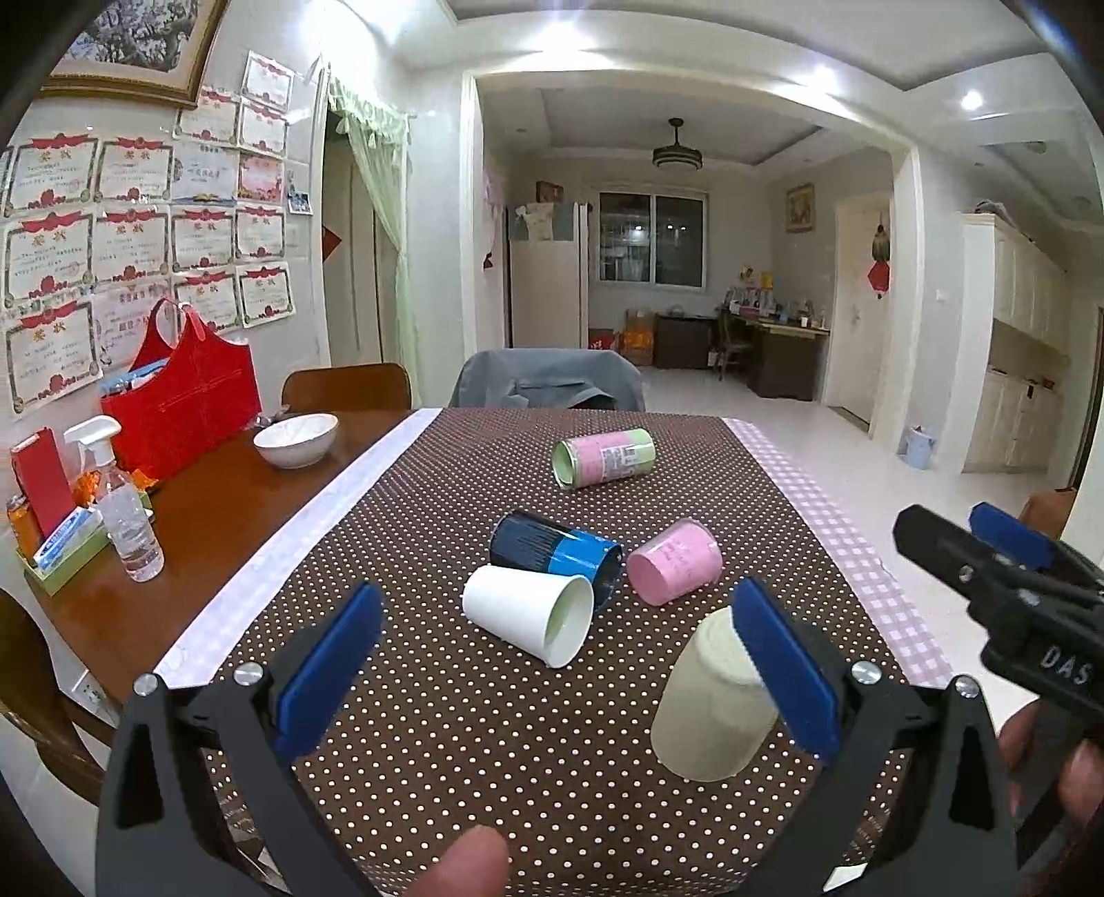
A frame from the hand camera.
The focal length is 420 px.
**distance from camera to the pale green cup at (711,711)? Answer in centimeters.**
18.8 cm

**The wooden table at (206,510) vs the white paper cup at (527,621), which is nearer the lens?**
the white paper cup

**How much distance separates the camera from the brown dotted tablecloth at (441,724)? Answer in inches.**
9.9 in

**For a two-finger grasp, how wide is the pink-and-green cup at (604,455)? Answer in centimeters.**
6.6 cm

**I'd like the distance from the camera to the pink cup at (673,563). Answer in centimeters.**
35.0 cm

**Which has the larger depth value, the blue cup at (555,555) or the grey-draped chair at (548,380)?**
the grey-draped chair

